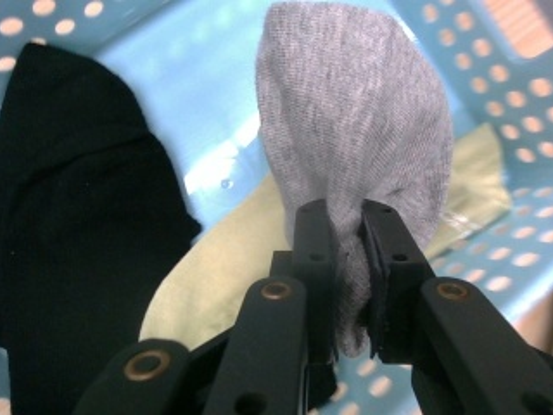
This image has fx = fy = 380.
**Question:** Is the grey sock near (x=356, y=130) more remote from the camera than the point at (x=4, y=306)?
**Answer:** no

